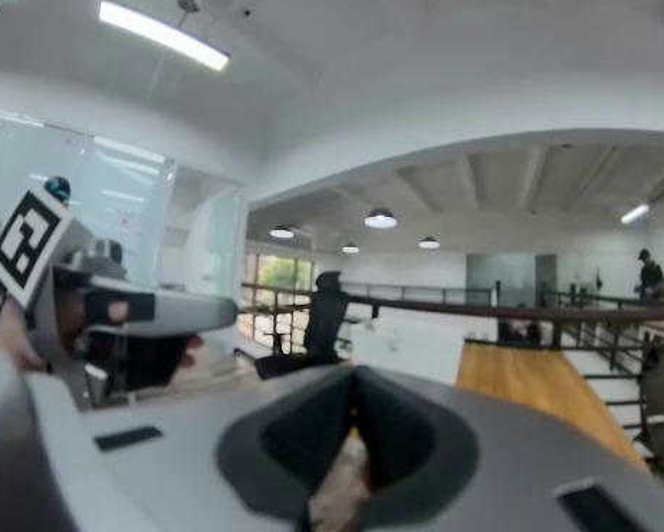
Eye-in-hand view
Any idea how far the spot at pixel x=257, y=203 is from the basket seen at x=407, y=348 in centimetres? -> 308
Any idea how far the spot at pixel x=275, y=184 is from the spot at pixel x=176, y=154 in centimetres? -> 138
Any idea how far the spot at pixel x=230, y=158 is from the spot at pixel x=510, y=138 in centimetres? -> 335
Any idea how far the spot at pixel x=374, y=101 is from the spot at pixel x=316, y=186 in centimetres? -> 112
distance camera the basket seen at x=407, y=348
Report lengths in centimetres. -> 60
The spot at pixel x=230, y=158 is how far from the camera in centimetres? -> 286
